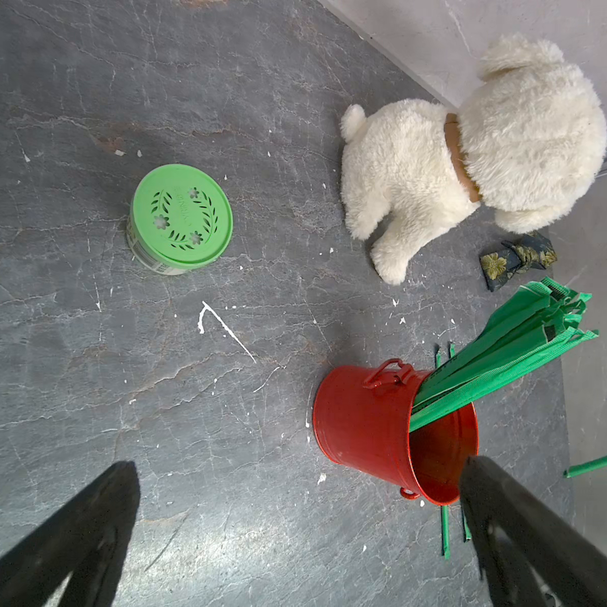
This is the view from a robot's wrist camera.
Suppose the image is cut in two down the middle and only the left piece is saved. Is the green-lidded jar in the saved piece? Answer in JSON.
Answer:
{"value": "yes"}
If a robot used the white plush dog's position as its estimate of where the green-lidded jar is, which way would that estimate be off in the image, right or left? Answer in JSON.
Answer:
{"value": "right"}
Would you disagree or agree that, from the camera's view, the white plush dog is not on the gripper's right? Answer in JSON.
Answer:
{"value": "disagree"}
